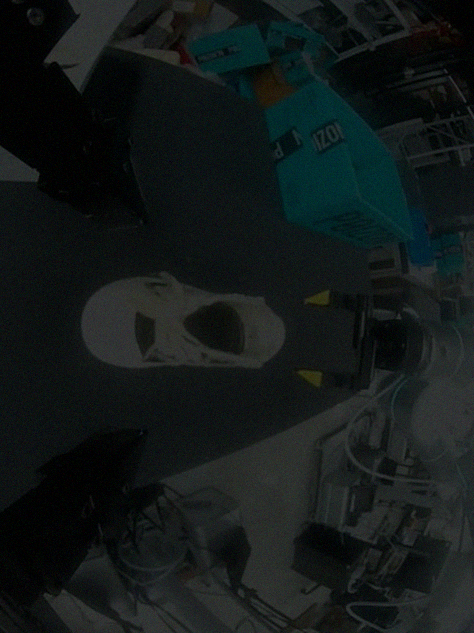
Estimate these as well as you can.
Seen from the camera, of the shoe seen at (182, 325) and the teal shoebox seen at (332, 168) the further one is the teal shoebox.
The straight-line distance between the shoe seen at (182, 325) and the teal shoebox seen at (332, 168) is 363 mm.
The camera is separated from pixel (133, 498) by 827 mm.
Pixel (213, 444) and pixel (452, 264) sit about 1954 mm from each other.
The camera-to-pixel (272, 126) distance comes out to 477 mm.
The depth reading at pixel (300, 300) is 510 mm.
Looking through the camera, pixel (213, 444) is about 363 mm away.
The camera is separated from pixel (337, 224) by 514 mm.
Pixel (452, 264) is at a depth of 1458 mm.
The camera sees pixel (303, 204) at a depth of 456 mm.
